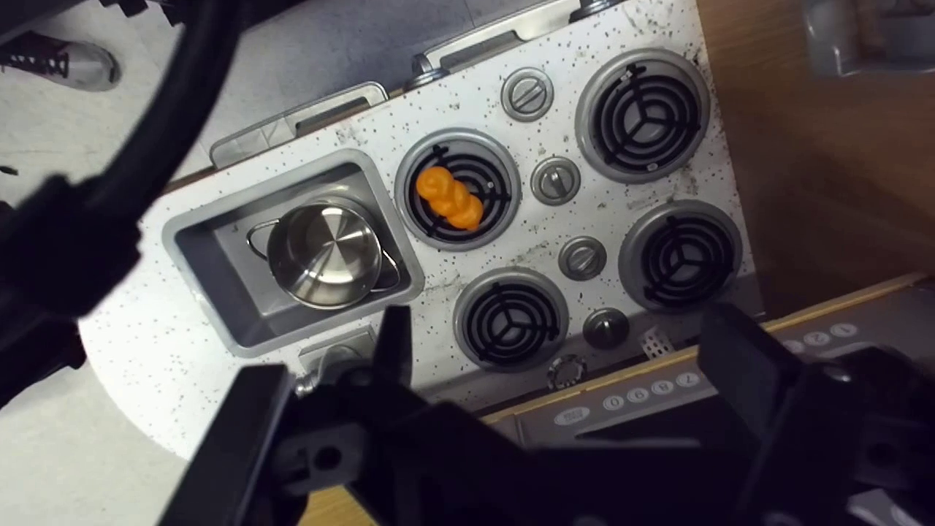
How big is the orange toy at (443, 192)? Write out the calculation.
True span ≈ 7.7 cm
Opposite edges: (421, 173), (479, 224)
Span in pixels = √((479 − 421)² + (224 − 173)²) = 77 px
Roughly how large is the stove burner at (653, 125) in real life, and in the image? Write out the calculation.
True span ≈ 10.4 cm
Opposite edges: (595, 104), (692, 140)
Span in pixels = √((692 − 595)² + (140 − 104)²) = 103 px
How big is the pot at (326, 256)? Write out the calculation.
True span ≈ 12.4 cm
Opposite edges: (301, 206), (345, 307)
Span in pixels = √((345 − 301)² + (307 − 206)²) = 110 px
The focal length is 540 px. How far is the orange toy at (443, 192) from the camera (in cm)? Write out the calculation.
Distance = focal length × true span / span in pixels = 540 × 7.7 / 77 = 54.0 cm
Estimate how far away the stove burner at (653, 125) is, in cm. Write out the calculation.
Distance = focal length × true span / span in pixels = 540 × 10.4 / 103 = 54.5 cm
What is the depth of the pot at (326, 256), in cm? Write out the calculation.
Distance = focal length × true span / span in pixels = 540 × 12.4 / 110 = 60.9 cm
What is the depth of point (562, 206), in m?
0.573
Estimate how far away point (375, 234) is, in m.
0.591
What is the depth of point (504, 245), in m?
0.589
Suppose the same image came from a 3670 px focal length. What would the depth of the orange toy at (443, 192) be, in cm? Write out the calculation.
Distance = focal length × true span / span in pixels = 3670 × 7.7 / 77 = 367.0 cm
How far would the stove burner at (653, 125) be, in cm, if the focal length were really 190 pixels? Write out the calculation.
Distance = focal length × true span / span in pixels = 190 × 10.4 / 103 = 19.2 cm
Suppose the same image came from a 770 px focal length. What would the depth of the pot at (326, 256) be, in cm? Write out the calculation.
Distance = focal length × true span / span in pixels = 770 × 12.4 / 110 = 86.8 cm
